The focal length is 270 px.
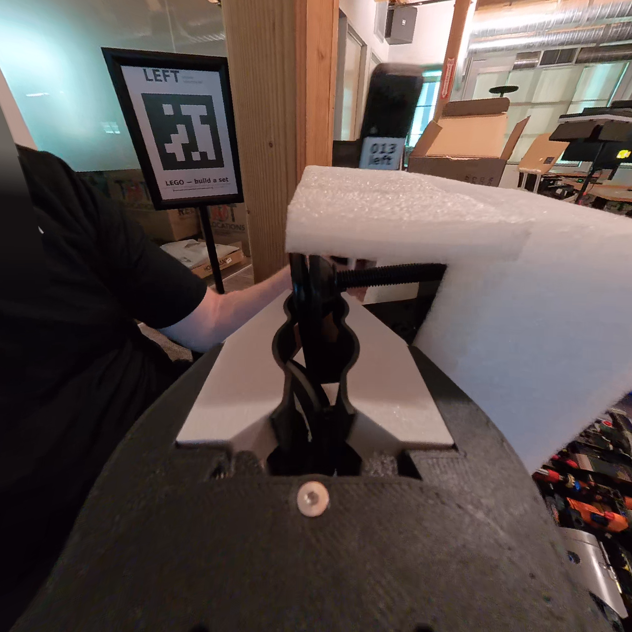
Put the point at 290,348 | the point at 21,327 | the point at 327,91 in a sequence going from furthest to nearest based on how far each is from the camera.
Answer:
the point at 327,91
the point at 21,327
the point at 290,348

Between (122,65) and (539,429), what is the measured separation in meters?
0.880

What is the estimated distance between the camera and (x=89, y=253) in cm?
31.2

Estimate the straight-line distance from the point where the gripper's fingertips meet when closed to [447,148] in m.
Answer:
0.526

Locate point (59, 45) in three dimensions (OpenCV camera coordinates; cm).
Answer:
(-197.7, -208.1, 204.0)

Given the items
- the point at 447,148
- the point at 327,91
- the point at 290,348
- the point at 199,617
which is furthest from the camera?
the point at 327,91

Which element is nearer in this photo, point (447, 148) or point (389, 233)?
point (389, 233)

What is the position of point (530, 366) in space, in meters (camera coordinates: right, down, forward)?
(0.071, 0.017, 0.088)

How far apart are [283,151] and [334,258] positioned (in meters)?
0.518

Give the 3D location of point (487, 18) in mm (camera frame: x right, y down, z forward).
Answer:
(2668, -4623, 4122)

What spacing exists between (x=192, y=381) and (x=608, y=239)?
0.120 metres

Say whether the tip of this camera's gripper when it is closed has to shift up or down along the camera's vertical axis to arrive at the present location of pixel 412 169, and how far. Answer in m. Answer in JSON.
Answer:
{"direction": "up", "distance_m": 0.209}

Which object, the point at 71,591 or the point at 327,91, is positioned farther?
the point at 327,91

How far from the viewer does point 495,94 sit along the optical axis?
16.370ft

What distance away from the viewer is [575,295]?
0.243 feet

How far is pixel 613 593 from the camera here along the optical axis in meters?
0.174

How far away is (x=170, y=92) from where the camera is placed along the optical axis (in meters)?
0.606

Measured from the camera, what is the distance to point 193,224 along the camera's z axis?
9.629 ft

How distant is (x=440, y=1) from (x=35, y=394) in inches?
257.15

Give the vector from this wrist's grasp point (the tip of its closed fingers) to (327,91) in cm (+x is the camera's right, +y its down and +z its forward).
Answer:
(2.6, -48.5, 43.8)

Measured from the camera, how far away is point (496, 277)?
0.078m

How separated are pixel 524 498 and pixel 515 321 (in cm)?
4.9

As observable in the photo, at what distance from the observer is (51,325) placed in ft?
0.898

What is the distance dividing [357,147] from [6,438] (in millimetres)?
427

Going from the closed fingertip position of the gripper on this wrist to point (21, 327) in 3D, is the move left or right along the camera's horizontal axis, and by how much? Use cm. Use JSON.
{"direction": "left", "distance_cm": 28.1}

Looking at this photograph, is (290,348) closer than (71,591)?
No

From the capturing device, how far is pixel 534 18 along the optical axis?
401.2cm
